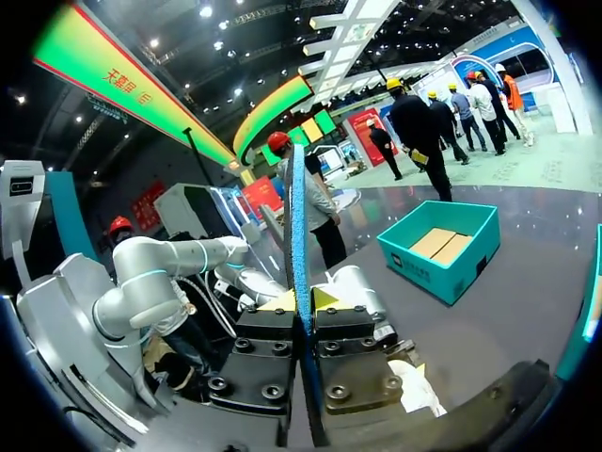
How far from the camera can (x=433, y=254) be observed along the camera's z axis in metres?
0.62

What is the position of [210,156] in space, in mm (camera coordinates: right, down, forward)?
(-3855, -2428, 7187)

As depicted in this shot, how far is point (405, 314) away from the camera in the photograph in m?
0.48

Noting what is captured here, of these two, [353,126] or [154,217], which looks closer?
[154,217]

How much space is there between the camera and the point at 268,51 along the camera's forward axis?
183.75 inches

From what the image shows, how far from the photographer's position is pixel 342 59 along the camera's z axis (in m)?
5.92

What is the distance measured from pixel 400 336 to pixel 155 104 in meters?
6.60

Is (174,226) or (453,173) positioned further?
(174,226)

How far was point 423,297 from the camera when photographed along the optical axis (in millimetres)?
491

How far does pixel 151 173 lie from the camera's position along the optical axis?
565.1 centimetres

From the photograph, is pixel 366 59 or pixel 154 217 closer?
pixel 154 217

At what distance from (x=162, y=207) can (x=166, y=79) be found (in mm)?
3746

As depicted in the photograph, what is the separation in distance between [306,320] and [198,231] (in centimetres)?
531.9

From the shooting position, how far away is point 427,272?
1.508ft

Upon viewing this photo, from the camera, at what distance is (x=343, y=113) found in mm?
7557

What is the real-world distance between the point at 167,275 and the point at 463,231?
939 mm

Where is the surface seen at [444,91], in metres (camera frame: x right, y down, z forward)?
(4.479, -4.025, 4.309)
